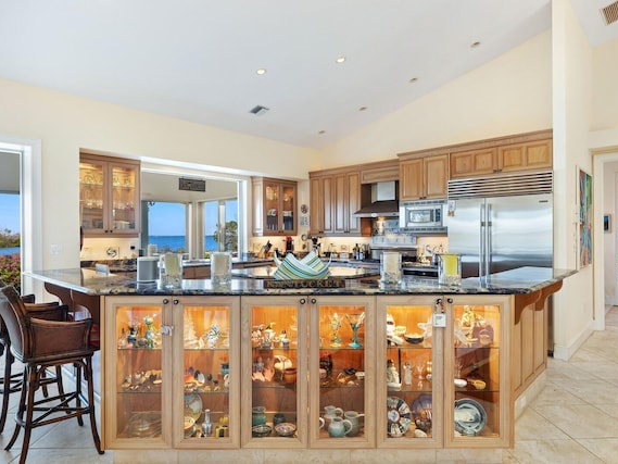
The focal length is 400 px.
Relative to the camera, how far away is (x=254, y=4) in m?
3.60

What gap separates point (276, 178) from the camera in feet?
23.7

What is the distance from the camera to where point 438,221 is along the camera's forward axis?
18.6ft

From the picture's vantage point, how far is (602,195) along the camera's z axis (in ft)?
18.4

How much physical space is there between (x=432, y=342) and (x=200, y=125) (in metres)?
4.81

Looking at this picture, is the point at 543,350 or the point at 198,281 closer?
the point at 198,281

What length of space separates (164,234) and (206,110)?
2.35 m

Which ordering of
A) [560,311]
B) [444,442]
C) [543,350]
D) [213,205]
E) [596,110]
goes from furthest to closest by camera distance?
[213,205], [596,110], [560,311], [543,350], [444,442]

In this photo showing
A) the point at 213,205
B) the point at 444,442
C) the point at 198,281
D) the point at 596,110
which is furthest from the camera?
the point at 213,205

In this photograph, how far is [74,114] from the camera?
465 centimetres

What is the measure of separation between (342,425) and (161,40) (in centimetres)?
373

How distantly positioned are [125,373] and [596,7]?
6.06 meters

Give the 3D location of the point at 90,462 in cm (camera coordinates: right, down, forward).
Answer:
(-129, 136, 235)

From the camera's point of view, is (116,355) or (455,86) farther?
(455,86)

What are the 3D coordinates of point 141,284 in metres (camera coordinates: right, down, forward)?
(-1.03, 0.32, 2.45)

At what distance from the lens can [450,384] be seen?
2.20 m

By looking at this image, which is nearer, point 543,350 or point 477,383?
point 477,383

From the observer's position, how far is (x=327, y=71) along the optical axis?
16.0 ft

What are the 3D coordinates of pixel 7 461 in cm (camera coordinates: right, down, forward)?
(-181, 137, 239)

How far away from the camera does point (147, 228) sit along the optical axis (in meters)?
6.36

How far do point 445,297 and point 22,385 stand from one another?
2.97 m

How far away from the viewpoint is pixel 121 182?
540 cm

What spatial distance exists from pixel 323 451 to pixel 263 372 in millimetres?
559
